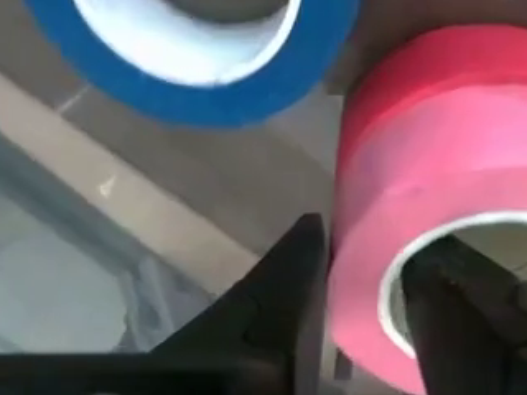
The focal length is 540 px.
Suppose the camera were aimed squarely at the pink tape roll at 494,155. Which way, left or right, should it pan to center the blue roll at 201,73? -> left
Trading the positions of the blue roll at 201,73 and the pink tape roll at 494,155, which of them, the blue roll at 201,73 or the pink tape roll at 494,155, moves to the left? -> the pink tape roll
